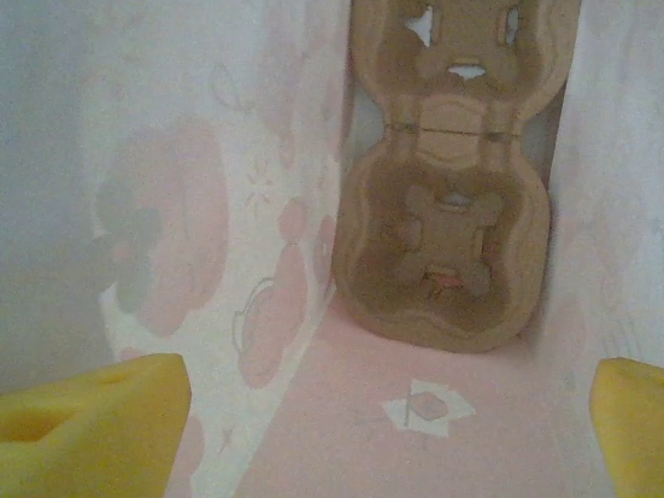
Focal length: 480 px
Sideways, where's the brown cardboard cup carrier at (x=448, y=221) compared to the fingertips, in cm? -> right: 3.5
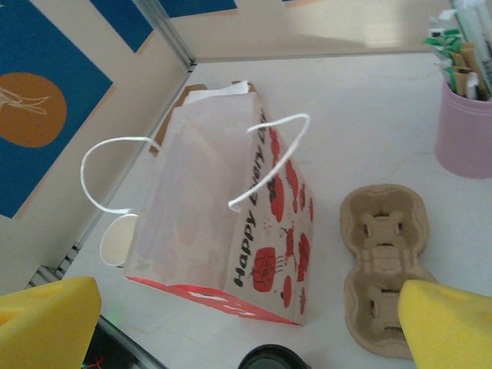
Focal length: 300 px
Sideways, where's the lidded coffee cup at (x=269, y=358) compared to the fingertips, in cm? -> right: 2.4
